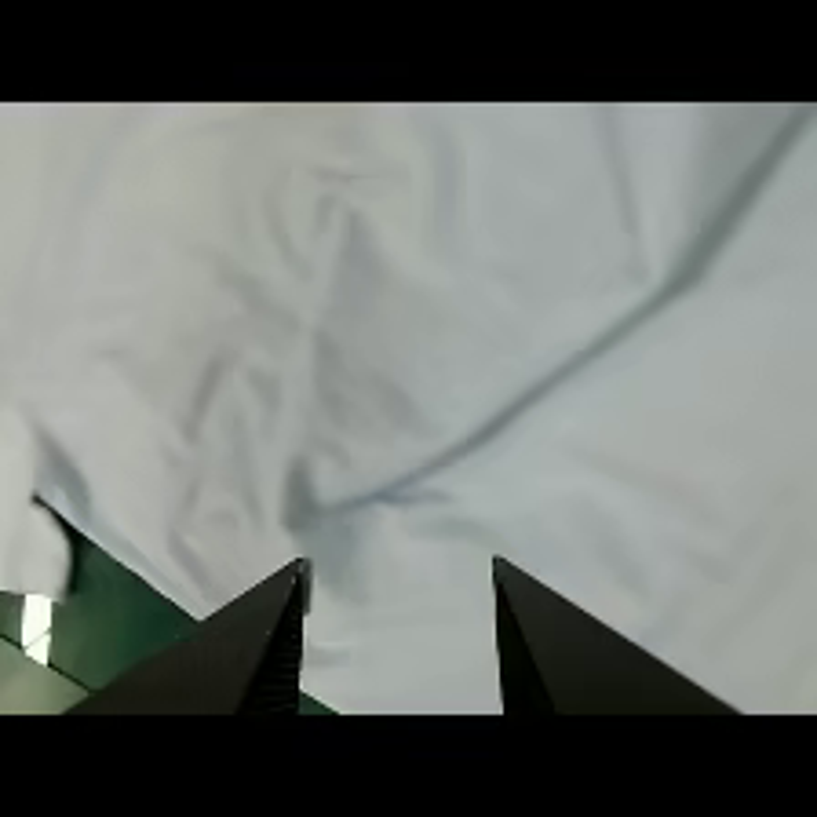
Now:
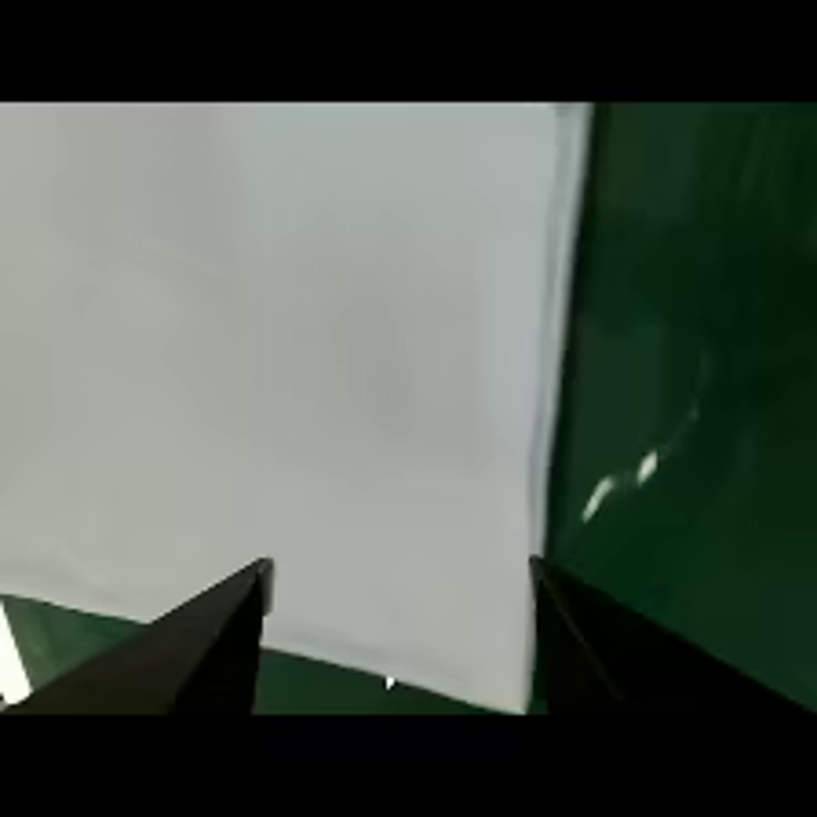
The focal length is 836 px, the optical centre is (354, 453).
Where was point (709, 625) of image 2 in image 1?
out of view
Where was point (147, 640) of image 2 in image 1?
on the gripper
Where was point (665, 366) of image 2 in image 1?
out of view
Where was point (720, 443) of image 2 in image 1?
out of view
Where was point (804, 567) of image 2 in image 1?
out of view
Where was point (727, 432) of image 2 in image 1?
out of view
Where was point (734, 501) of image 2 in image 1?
out of view
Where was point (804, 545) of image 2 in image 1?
out of view
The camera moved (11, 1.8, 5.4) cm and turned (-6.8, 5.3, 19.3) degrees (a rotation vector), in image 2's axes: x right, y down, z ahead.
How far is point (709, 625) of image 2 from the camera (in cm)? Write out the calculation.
Same point in image 1: out of view, so can't triangulate
Depth ~ 25.7 cm
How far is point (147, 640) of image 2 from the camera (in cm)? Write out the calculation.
Same point in image 1: it moves with the camera, so can't triangulate
Depth ~ 12.8 cm
